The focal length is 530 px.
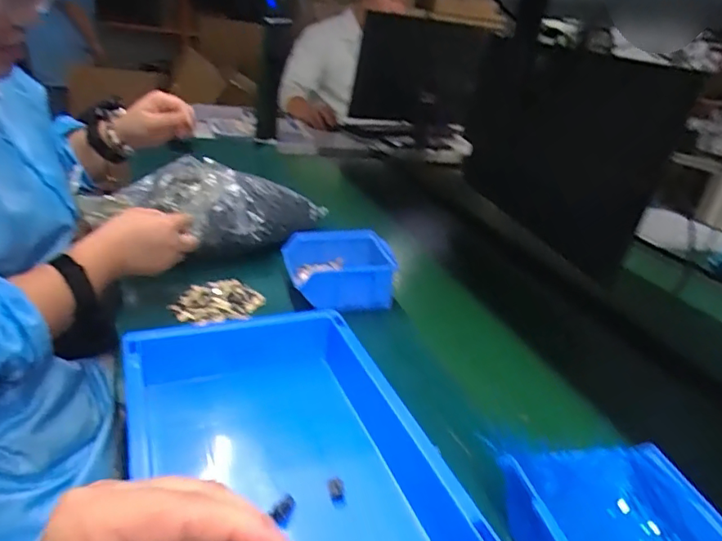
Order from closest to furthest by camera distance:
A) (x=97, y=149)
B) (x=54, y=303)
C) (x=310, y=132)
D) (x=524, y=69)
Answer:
(x=54, y=303) → (x=97, y=149) → (x=524, y=69) → (x=310, y=132)

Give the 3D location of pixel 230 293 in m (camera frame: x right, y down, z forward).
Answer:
(-0.171, 0.030, 0.688)

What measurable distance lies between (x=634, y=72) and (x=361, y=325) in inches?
25.05

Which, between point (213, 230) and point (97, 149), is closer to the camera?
point (213, 230)

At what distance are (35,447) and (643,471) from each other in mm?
612

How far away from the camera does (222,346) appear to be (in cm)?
52.1

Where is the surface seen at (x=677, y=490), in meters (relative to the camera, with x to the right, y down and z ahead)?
(0.233, 0.163, 0.403)

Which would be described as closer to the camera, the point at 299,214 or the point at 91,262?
the point at 91,262

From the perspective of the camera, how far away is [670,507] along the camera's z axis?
401 mm

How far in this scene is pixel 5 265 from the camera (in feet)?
1.838

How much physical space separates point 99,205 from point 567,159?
82.7 cm

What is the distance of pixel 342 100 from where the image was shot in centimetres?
225.3

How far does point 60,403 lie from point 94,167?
420 millimetres

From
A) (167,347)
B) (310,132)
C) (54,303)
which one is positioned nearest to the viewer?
(167,347)

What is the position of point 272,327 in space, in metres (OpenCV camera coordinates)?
(-0.089, 0.057, 0.531)

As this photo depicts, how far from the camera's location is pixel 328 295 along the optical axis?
2.188 feet

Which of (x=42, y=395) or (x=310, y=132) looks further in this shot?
(x=310, y=132)

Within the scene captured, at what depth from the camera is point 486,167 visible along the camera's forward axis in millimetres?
1106

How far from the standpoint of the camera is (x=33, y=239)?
0.583 meters

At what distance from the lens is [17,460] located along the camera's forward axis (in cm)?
58.2

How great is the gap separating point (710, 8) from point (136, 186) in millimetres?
969

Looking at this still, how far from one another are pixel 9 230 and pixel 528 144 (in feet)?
2.843

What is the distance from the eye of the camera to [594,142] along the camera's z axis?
100.0 cm
